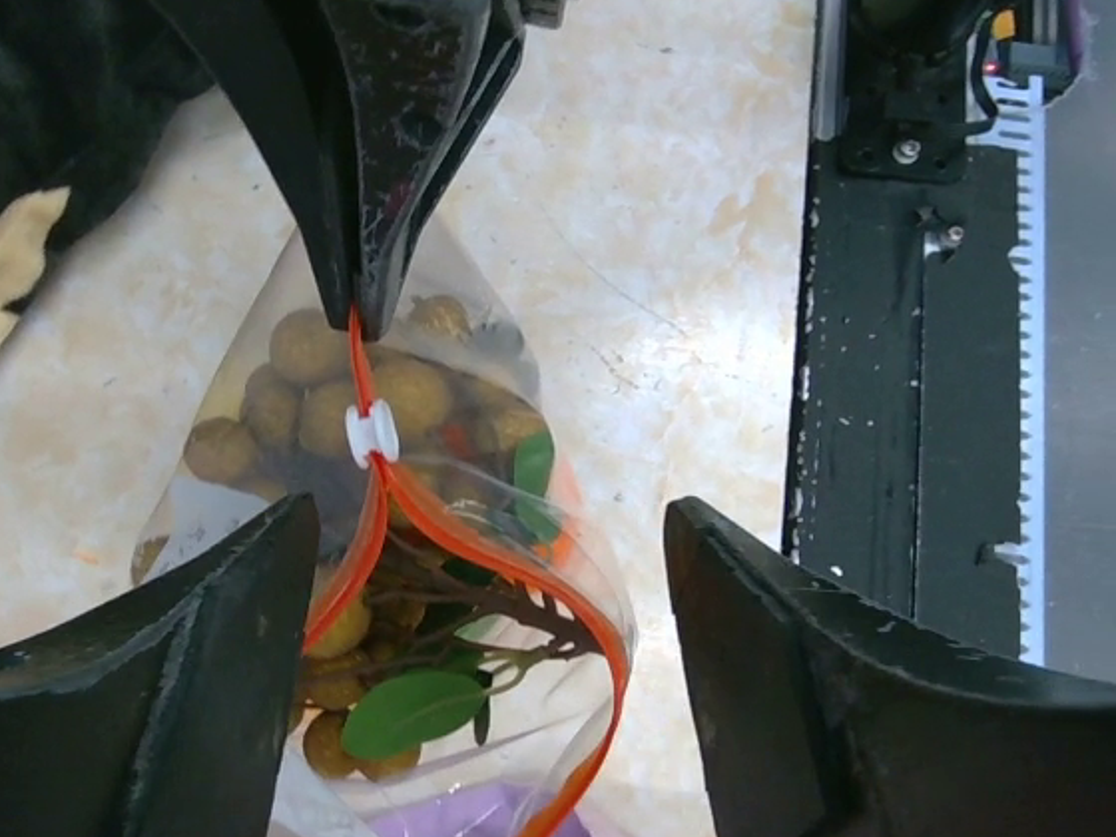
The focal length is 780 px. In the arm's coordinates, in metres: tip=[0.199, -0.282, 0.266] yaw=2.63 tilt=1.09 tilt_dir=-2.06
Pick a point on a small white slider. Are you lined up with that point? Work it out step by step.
Small white slider: at (367, 435)
Where the gripper would land if lowered straight down: (521, 564)
Error right in the image ≈ -0.031 m
Error up in the image ≈ 0.022 m
Image right, in the arm's axes = (cos(yaw), sin(yaw)) = (cos(2.63), sin(2.63)) = (-0.872, 0.490)
Image up, in the arm's axes = (-sin(yaw), cos(yaw)) = (-0.490, -0.872)
Move = error right × image right + error up × image up = -0.031 × (-0.872, 0.490) + 0.022 × (-0.490, -0.872) = (0.016, -0.034) m
Goal = tip + move = (0.199, -0.282) + (0.016, -0.034) = (0.215, -0.316) m
Length of the move = √(0.016² + (-0.034)²) = 0.038 m
Lined up (within 0.02 m)? 0.038 ≥ 0.02, so no
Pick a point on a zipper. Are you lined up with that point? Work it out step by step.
Zipper: at (359, 359)
Where the gripper would land if lowered straight down: (521, 564)
Error right in the image ≈ -0.034 m
Error up in the image ≈ 0.040 m
Image right, in the arm's axes = (cos(yaw), sin(yaw)) = (cos(2.63), sin(2.63)) = (-0.872, 0.490)
Image up, in the arm's axes = (-sin(yaw), cos(yaw)) = (-0.490, -0.872)
Move = error right × image right + error up × image up = -0.034 × (-0.872, 0.490) + 0.040 × (-0.490, -0.872) = (0.010, -0.052) m
Goal = tip + move = (0.199, -0.282) + (0.010, -0.052) = (0.209, -0.334) m
Length of the move = √(0.010² + (-0.052)²) = 0.053 m
Lined up (within 0.02 m)? 0.053 ≥ 0.02, so no
